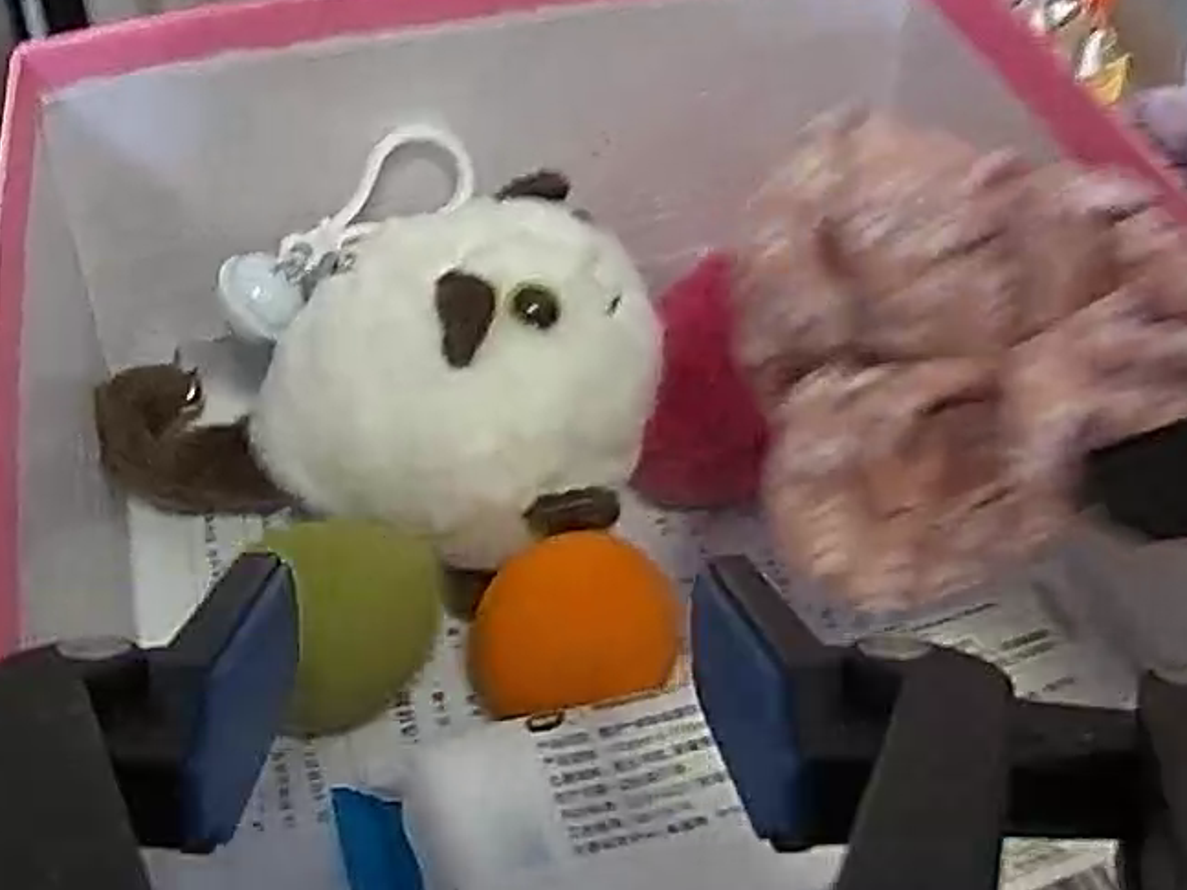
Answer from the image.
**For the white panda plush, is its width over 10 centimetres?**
nope

